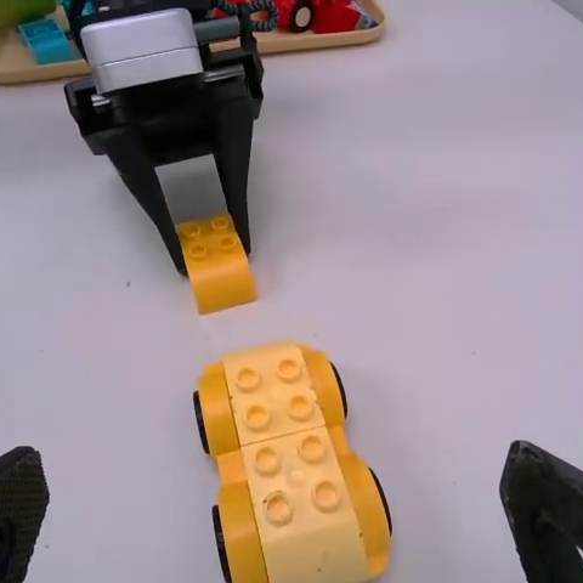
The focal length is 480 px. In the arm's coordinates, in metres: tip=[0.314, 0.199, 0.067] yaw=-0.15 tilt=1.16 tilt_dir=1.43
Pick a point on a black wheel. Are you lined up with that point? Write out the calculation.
Black wheel: at (214, 510)
Where the gripper would land if lowered vertically: (275, 550)
Gap right in the image ≈ -0.022 m
Gap up in the image ≈ 0.016 m
Image right, in the arm's axes = (cos(yaw), sin(yaw)) = (cos(-0.15), sin(-0.15)) = (0.989, -0.149)
Image up, in the arm's axes = (-sin(yaw), cos(yaw)) = (0.149, 0.989)
Move = gap right × image right + gap up × image up = -0.022 × (0.989, -0.149) + 0.016 × (0.149, 0.989) = (-0.019, 0.019) m
New position = tip + move = (0.314, 0.199) + (-0.019, 0.019) = (0.295, 0.218) m
Distance to move = √((-0.019)² + 0.019²) = 0.027 m
Lined up (within 0.02 m)? 0.027 ≥ 0.02, so no
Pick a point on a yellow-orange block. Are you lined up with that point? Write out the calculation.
Yellow-orange block: at (214, 254)
Where the gripper would land if lowered vertically: (275, 550)
Gap right in the image ≈ -0.032 m
Gap up in the image ≈ 0.144 m
Image right, in the arm's axes = (cos(yaw), sin(yaw)) = (cos(-0.15), sin(-0.15)) = (0.989, -0.149)
Image up, in the arm's axes = (-sin(yaw), cos(yaw)) = (0.149, 0.989)
Move = gap right × image right + gap up × image up = -0.032 × (0.989, -0.149) + 0.144 × (0.149, 0.989) = (-0.010, 0.147) m
New position = tip + move = (0.314, 0.199) + (-0.010, 0.147) = (0.304, 0.346) m
Distance to move = √((-0.010)² + 0.147²) = 0.147 m
Lined up (within 0.02 m)? 0.147 ≥ 0.02, so no
